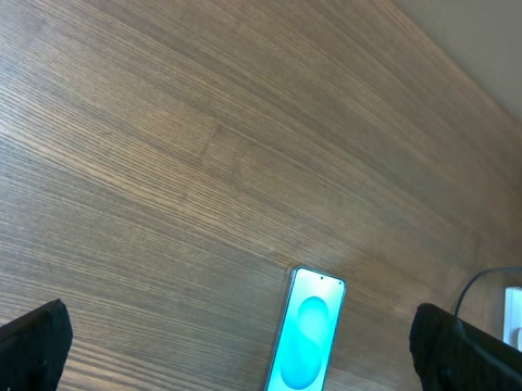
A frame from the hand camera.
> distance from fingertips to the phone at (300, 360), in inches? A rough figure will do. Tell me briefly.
The distance from the fingertips to the phone at (300, 360) is 12in.
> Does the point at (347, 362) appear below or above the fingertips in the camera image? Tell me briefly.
In the camera image, the point at (347, 362) is below the fingertips.
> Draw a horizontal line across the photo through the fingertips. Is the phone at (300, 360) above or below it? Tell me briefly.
The phone at (300, 360) appears below the fingertips in the photo.
